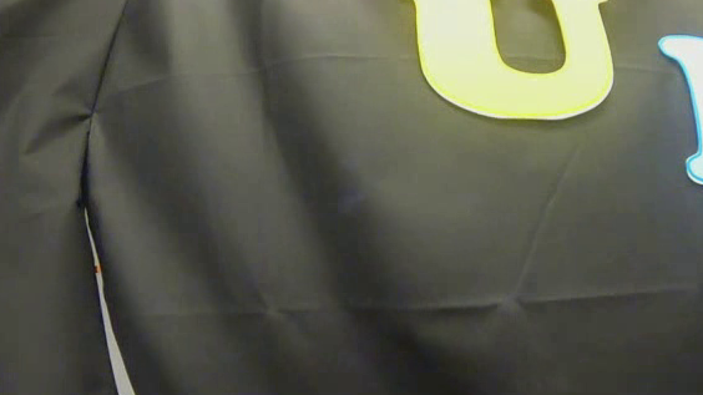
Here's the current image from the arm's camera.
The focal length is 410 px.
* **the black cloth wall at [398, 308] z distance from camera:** 49 centimeters.
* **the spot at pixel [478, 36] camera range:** 54 centimeters.
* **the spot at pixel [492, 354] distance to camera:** 47 centimeters.
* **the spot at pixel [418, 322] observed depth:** 49 centimeters.
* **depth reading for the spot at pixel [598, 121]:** 49 centimeters.
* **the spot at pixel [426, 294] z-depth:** 49 centimeters.
